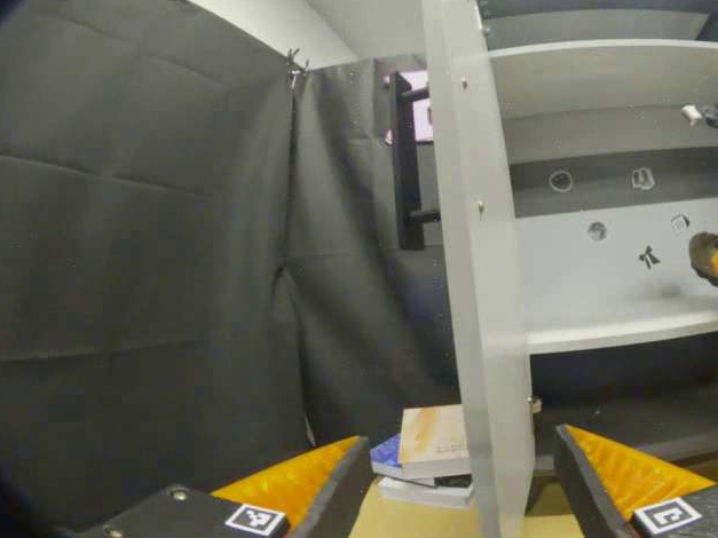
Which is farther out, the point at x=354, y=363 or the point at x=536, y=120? the point at x=354, y=363
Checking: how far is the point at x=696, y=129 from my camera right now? around 0.473 metres
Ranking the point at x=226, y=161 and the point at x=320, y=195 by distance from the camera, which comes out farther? the point at x=320, y=195
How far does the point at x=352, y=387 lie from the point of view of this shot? around 1.125 metres
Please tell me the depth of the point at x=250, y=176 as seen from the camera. around 1.108 metres
